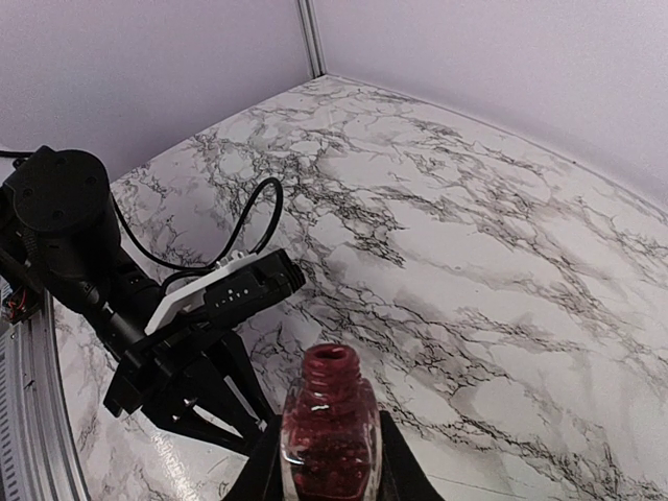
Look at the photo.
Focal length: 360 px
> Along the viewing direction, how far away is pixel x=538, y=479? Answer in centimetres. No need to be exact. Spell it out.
Nineteen centimetres
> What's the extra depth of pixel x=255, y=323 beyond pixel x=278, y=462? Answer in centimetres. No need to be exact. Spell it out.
Twenty-seven centimetres
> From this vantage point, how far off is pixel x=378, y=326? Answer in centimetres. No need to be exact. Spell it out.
Thirty-two centimetres
